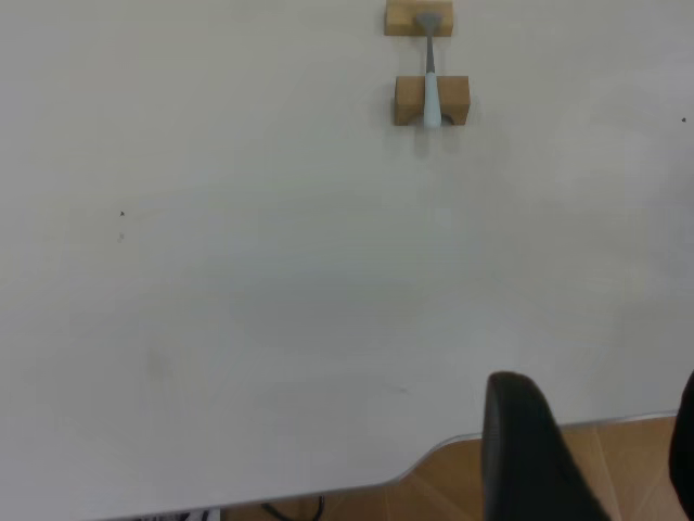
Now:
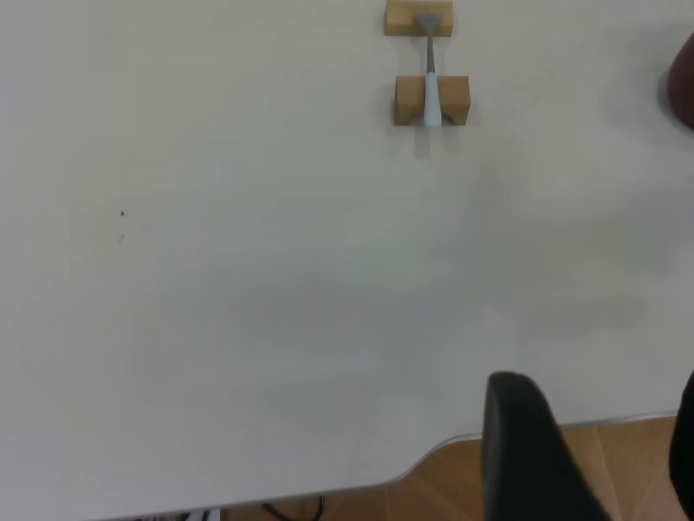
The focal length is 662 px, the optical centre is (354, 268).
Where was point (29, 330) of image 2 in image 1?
[28, 330]
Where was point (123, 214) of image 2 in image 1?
[121, 214]
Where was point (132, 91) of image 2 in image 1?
[132, 91]
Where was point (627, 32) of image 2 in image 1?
[627, 32]
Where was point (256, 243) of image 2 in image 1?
[255, 243]
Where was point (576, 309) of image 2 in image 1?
[576, 310]
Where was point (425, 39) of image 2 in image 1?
[425, 39]
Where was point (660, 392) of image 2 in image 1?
[661, 392]
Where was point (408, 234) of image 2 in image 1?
[407, 235]
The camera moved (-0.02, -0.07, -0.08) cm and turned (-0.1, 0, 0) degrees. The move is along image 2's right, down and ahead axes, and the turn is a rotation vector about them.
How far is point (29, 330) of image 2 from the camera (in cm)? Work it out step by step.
In image 1: (28, 330)
Lens distortion: small
With the camera's turn undone = (28, 330) rotated by (0.1, 0, 0) degrees = (28, 329)
Disparity in x = 28 - 29 = -1 px, too small to triangulate
Depth ≈ 50.2 cm
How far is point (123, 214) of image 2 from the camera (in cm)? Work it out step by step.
In image 1: (121, 214)
Lens distortion: small
With the camera's turn undone = (121, 214) rotated by (0.1, 0, 0) degrees = (121, 213)
Disparity in x = 121 - 123 = -2 px, too small to triangulate
Depth ≈ 54.5 cm
